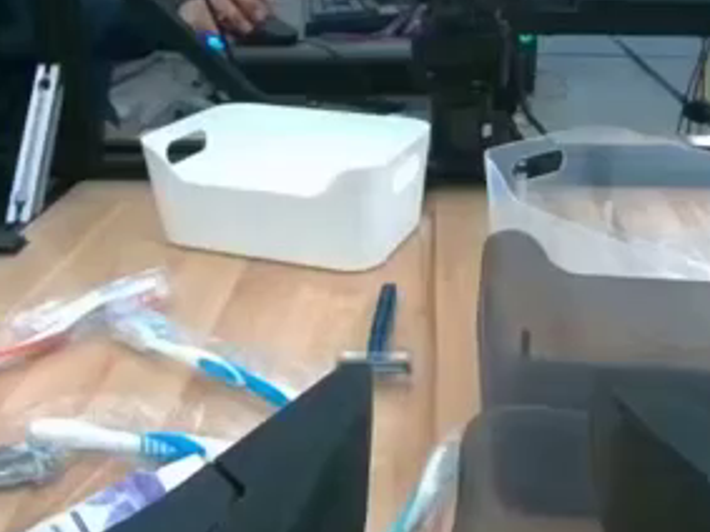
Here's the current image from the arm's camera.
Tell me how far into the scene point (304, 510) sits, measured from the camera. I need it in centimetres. Roughly 6.9 centimetres.
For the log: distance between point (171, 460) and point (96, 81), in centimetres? approx 49.0 centimetres
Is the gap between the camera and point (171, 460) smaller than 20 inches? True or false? true
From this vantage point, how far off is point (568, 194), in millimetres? About 658 millimetres from the camera.
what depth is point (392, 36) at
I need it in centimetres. 110.5 centimetres, roughly.
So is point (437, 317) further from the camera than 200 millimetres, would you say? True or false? true
